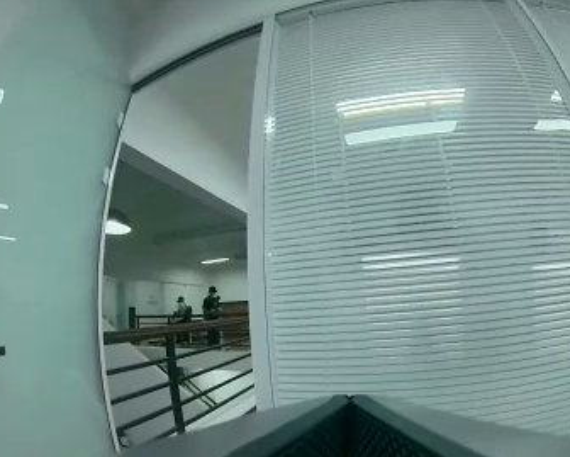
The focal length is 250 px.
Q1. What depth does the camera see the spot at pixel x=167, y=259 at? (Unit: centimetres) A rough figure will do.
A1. Measured from the camera, the spot at pixel x=167, y=259 is 466 centimetres away.

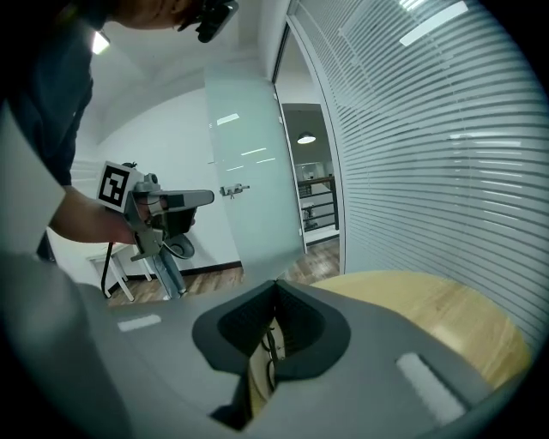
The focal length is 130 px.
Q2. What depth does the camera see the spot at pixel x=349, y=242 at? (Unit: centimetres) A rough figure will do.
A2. Measured from the camera, the spot at pixel x=349, y=242 is 68 centimetres away.

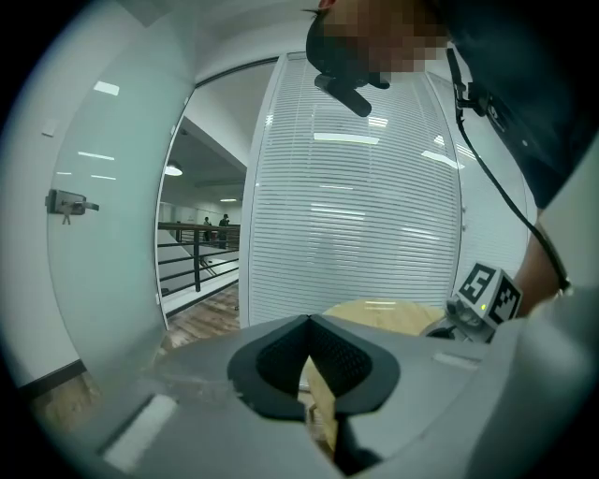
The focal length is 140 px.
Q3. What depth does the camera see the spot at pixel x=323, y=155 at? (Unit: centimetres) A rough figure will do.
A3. Measured from the camera, the spot at pixel x=323, y=155 is 58 centimetres away.

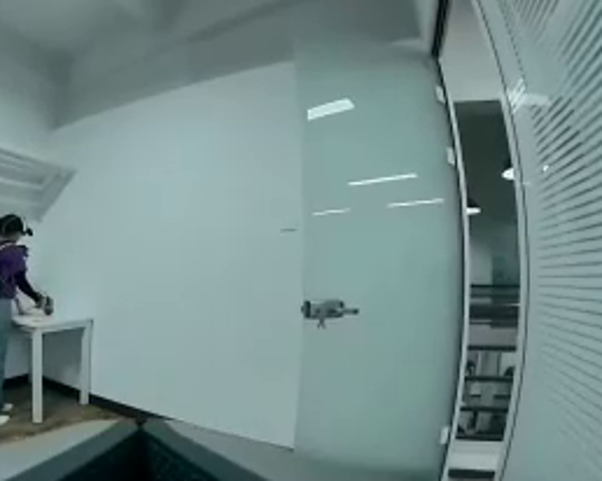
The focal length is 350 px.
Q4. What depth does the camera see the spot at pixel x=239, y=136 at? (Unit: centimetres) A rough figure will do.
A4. Measured from the camera, the spot at pixel x=239, y=136 is 217 centimetres away.

